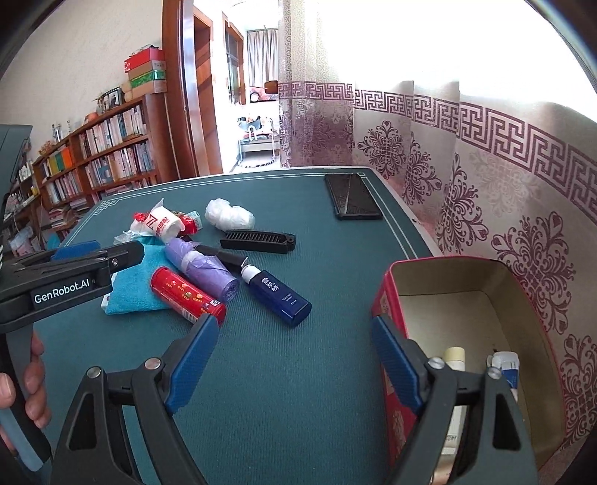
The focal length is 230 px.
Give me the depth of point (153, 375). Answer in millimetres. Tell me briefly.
Point (153, 375) has a depth from the camera of 61 mm.
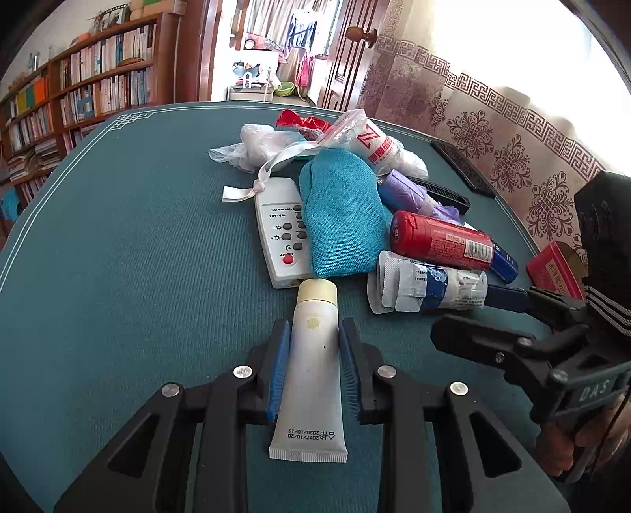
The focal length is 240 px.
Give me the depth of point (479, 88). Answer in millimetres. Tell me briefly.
Point (479, 88) has a depth from the camera of 347 mm.
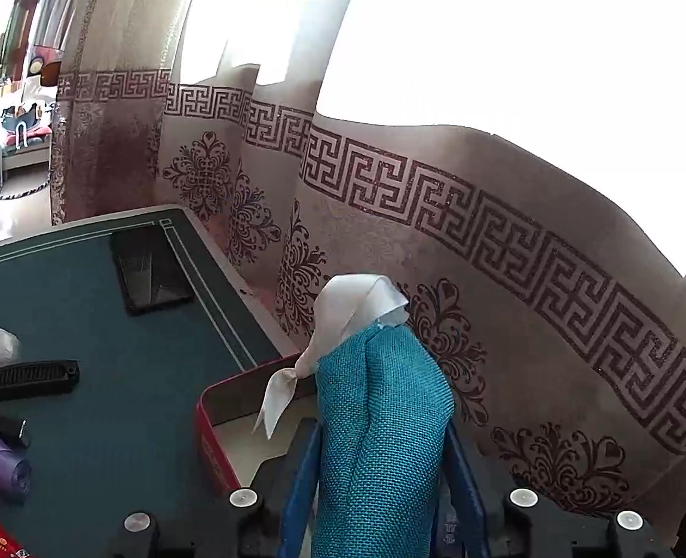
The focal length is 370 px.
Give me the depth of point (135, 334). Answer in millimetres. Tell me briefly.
Point (135, 334) has a depth from the camera of 319 mm.
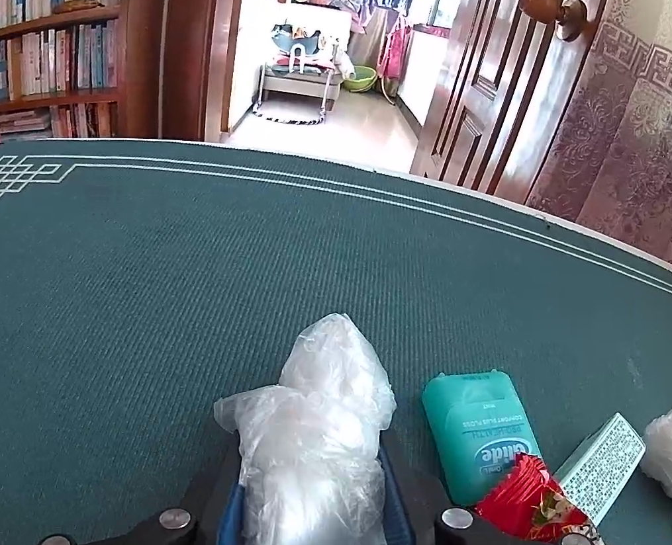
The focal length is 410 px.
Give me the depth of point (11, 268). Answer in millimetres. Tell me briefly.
Point (11, 268) has a depth from the camera of 159 mm.
